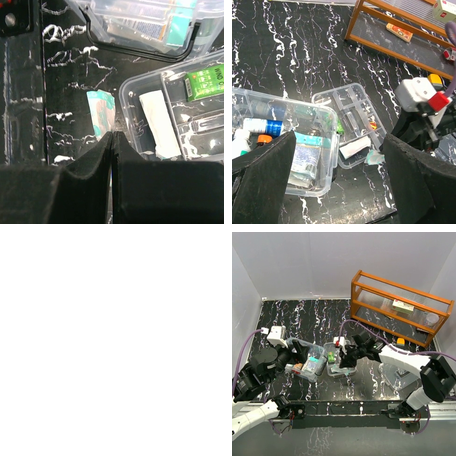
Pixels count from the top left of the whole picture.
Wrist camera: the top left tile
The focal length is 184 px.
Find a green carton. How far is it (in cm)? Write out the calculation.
Location: (214, 79)
Endpoints: (210, 67), (217, 94)
Span in the image = sqrt((217 - 210)**2 + (94 - 67)**2) = 28 px
Physical span ~ 3.3 cm
Distance = focal length * physical span / span in the image = 184 * 3.3 / 28 = 21.7 cm
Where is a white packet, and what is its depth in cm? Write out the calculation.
Location: (160, 123)
Endpoints: (150, 92), (169, 157)
Span in the image = sqrt((169 - 150)**2 + (157 - 92)**2) = 68 px
Physical span ~ 8.8 cm
Distance = focal length * physical span / span in the image = 184 * 8.8 / 68 = 23.8 cm
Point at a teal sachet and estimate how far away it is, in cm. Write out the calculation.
Location: (100, 112)
Endpoints: (91, 116), (114, 111)
Span in the image = sqrt((114 - 91)**2 + (116 - 111)**2) = 24 px
Physical span ~ 2.0 cm
Distance = focal length * physical span / span in the image = 184 * 2.0 / 24 = 15.3 cm
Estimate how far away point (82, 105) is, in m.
0.270
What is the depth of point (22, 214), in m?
0.028
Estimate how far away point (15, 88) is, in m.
0.300
